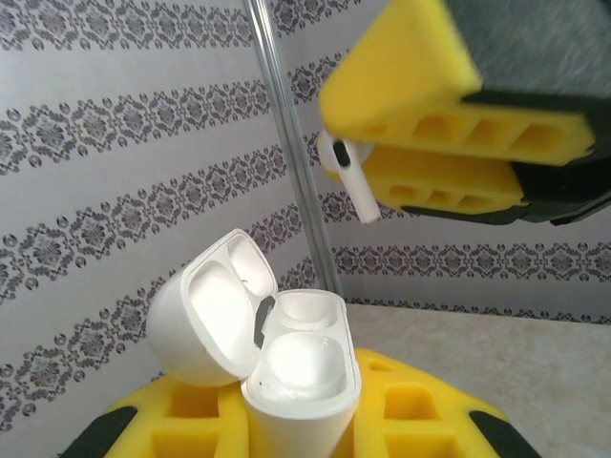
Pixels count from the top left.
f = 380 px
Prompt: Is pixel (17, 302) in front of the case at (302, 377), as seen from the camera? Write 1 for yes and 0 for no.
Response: 0

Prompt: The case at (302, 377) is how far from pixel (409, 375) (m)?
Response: 0.022

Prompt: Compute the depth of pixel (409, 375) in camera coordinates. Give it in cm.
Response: 7.3

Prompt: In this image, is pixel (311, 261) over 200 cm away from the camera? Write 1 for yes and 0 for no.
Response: 0

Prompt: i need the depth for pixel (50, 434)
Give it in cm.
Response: 45.1

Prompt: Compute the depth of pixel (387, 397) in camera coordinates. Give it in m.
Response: 0.069

